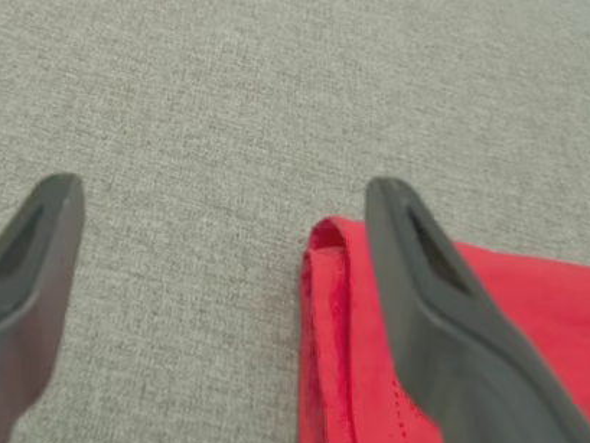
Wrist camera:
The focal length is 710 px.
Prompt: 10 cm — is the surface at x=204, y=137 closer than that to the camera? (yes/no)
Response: No

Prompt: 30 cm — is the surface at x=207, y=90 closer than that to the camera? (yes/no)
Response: Yes

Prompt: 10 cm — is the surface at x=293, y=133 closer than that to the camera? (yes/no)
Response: No

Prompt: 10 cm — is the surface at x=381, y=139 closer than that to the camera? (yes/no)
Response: No

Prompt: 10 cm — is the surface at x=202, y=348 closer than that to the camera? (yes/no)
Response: No

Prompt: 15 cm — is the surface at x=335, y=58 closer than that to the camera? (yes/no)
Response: No

